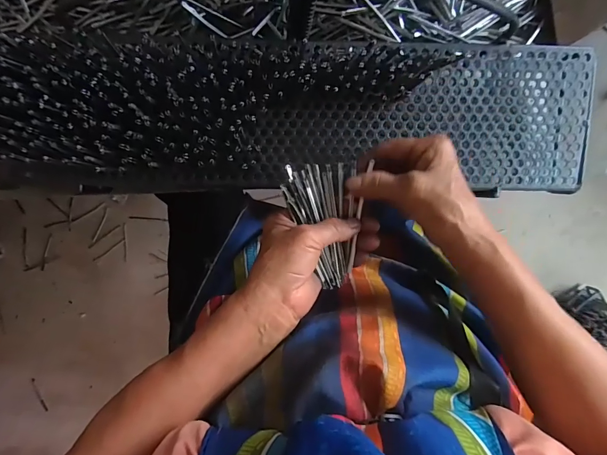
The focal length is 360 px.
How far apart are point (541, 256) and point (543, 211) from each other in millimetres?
132

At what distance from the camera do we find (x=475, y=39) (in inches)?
17.16

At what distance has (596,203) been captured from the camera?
3.355 ft

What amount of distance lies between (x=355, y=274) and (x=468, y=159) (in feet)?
0.576

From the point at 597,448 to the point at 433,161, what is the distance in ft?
0.820

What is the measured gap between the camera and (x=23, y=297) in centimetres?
92.3

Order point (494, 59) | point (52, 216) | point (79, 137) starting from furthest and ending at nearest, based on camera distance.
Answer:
point (52, 216) → point (494, 59) → point (79, 137)

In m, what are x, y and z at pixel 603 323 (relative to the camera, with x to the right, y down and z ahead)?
(0.756, 0.243, 0.945)

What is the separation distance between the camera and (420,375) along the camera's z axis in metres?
0.286

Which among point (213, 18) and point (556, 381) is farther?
point (213, 18)

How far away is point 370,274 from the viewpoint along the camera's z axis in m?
0.438

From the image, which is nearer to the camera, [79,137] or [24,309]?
[79,137]

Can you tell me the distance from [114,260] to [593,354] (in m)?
0.990

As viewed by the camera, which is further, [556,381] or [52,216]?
[52,216]

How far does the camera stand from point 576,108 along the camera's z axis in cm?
38.7

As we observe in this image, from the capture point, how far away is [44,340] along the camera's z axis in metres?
0.955

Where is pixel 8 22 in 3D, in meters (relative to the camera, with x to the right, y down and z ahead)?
(-0.330, -0.230, 0.398)

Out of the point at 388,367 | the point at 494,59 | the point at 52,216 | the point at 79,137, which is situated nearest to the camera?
the point at 388,367

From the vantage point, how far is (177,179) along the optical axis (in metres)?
0.359

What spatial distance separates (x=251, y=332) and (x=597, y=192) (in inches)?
43.92

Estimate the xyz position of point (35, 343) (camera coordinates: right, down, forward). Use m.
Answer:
(-0.715, 0.311, 0.950)

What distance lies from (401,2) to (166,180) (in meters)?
0.317

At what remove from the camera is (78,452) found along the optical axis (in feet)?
0.926
